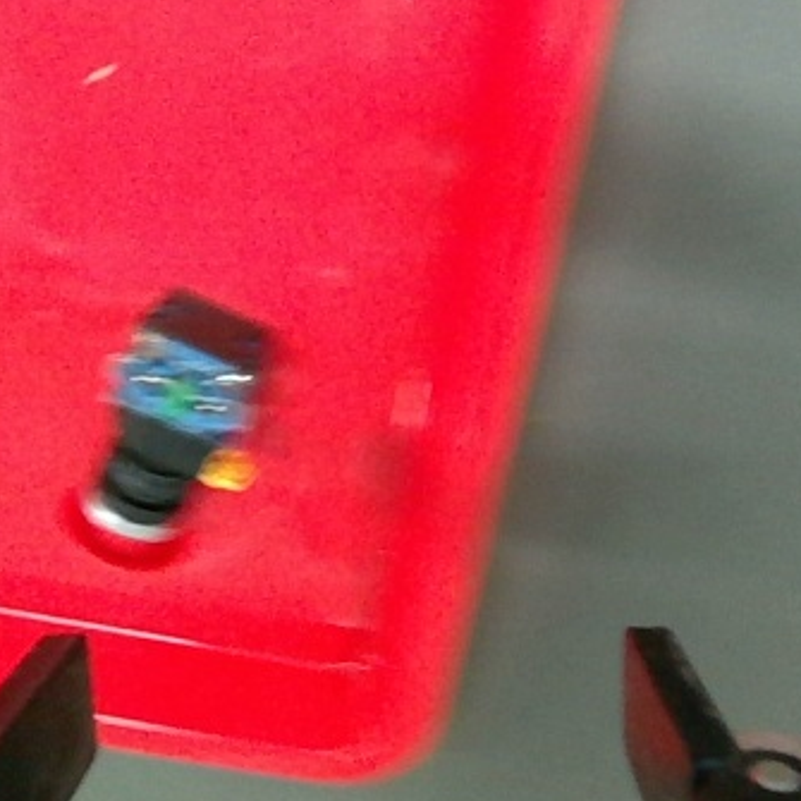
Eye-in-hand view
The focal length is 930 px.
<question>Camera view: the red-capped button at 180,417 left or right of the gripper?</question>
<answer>left</answer>
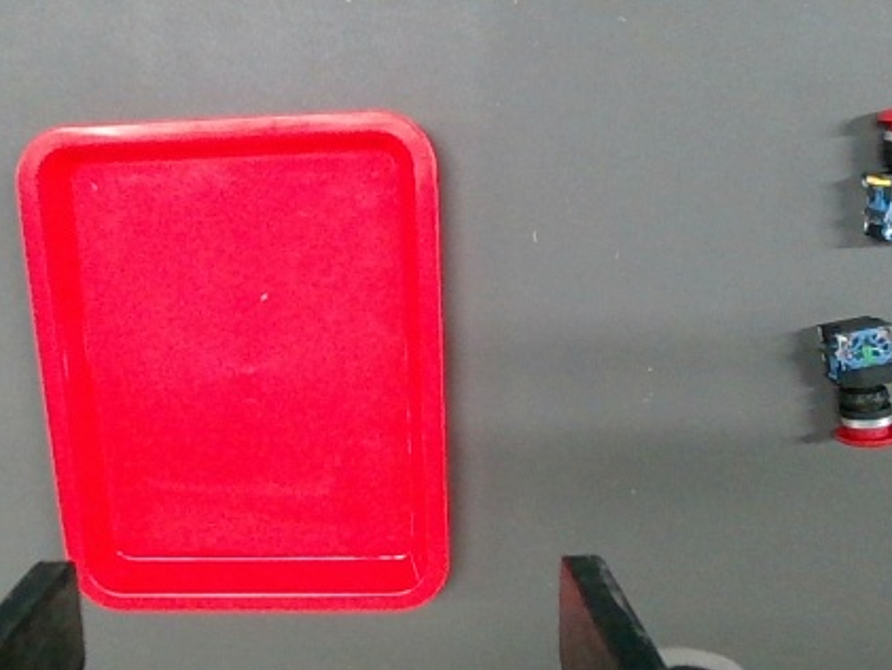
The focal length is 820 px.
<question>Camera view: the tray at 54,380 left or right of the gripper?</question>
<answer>left</answer>
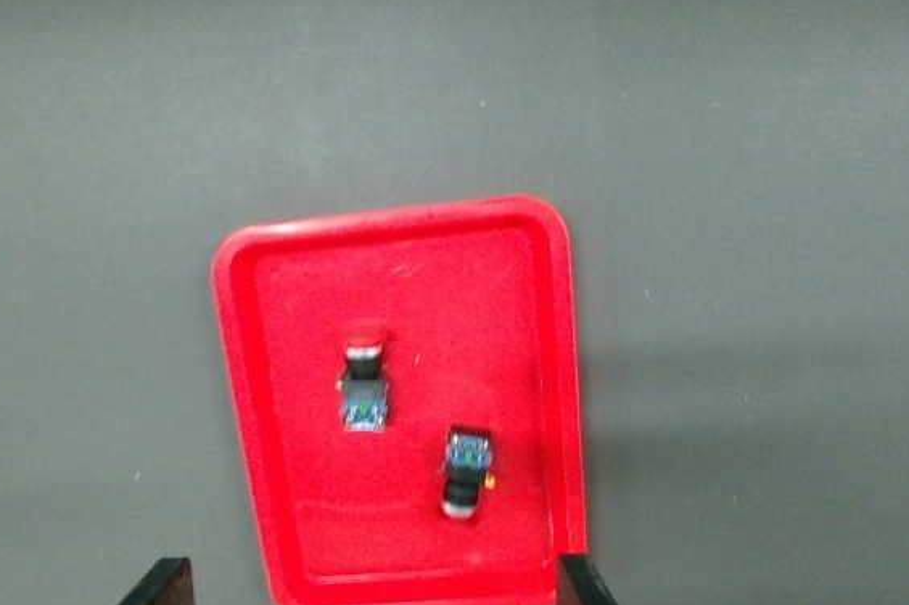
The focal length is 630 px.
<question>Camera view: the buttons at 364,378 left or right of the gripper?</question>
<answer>left</answer>
